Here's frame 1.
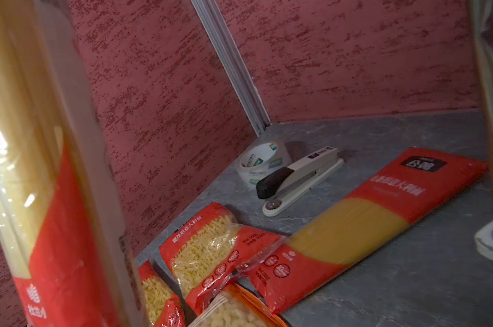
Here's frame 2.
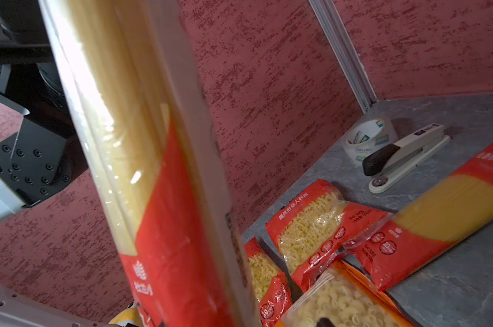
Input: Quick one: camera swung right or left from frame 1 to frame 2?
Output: left
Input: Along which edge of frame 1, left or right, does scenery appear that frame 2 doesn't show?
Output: right
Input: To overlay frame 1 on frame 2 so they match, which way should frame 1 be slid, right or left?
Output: right
